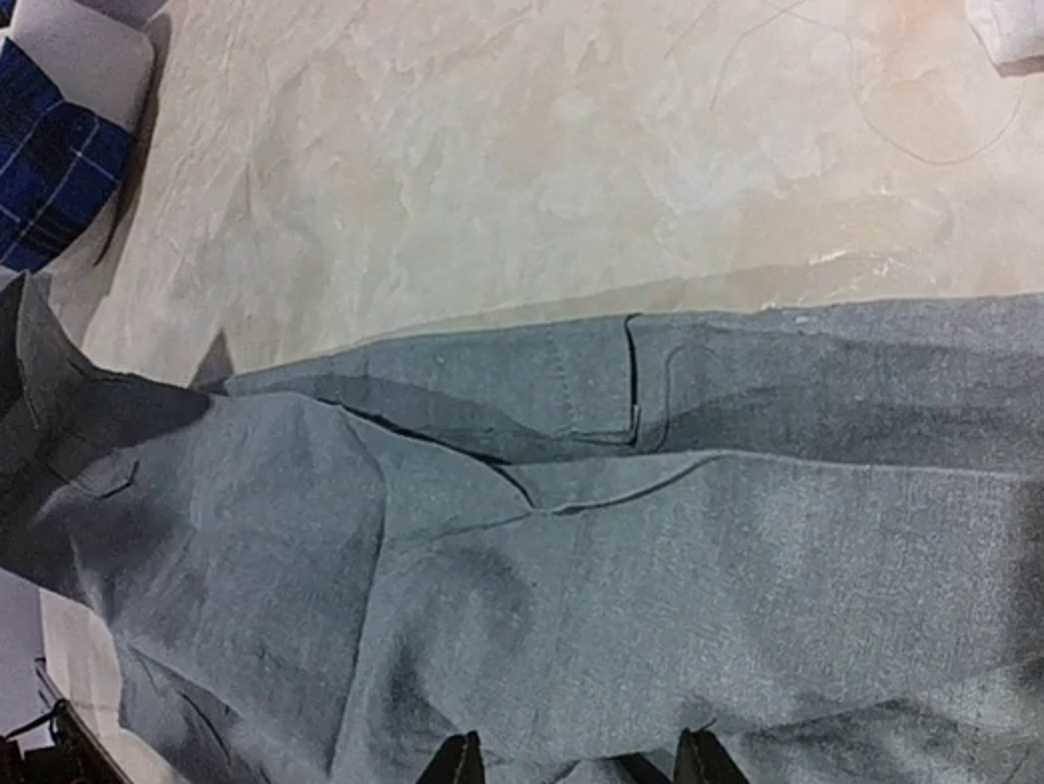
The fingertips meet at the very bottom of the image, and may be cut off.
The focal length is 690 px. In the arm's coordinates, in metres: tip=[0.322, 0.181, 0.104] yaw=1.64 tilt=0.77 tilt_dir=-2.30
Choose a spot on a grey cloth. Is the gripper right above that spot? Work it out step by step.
Grey cloth: pixel (890, 540)
Where the gripper would land: (713, 678)
Gap right in the image ≈ 0.037 m
Gap up in the image ≈ 0.031 m
Image right, in the arm's axes = (cos(yaw), sin(yaw)) = (cos(1.64), sin(1.64)) = (-0.069, 0.998)
Image up, in the arm's axes = (-sin(yaw), cos(yaw)) = (-0.998, -0.069)
Move = gap right × image right + gap up × image up = 0.037 × (-0.069, 0.998) + 0.031 × (-0.998, -0.069) = (-0.033, 0.035) m
Target = tip + move = (0.322, 0.181) + (-0.033, 0.035) = (0.289, 0.216) m
Distance to move = √((-0.033)² + 0.035²) = 0.048 m
Lined up (within 0.02 m)? 0.048 ≥ 0.02, so no
